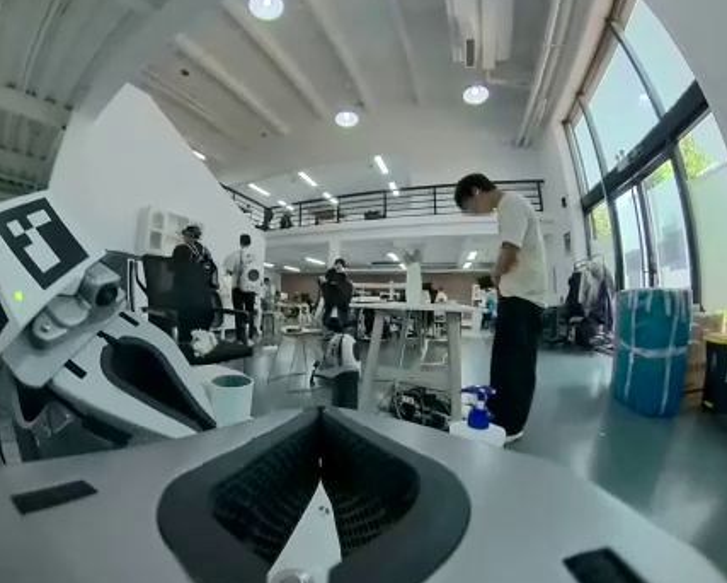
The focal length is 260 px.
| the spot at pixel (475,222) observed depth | 542.3cm |
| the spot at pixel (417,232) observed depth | 580.1cm |
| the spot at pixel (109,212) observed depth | 210.3cm |
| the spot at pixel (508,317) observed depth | 135.0cm |
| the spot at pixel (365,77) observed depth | 464.7cm |
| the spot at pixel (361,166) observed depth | 627.5cm |
